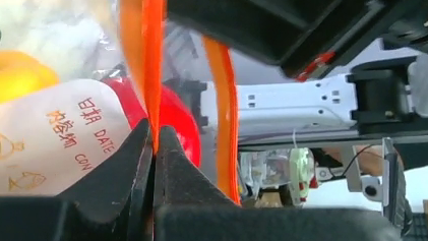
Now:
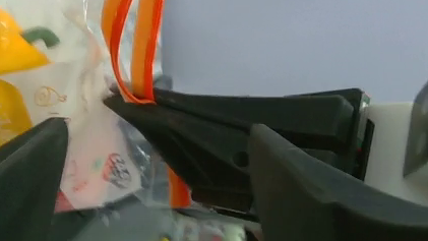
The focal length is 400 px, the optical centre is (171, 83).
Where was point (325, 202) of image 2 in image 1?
on the gripper
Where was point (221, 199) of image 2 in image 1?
moved
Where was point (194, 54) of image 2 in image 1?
out of view
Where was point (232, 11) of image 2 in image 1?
out of view
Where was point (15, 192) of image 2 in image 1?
on the gripper
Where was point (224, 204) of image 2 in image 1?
moved
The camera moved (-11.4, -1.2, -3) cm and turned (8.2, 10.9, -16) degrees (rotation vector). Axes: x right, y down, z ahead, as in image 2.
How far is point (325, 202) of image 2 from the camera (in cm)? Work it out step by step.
Same point in image 1: it moves with the camera, so can't triangulate
Estimated depth ≈ 7.6 cm
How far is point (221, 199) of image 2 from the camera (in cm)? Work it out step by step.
Same point in image 1: it moved, so can't triangulate
Estimated depth ≈ 22.1 cm
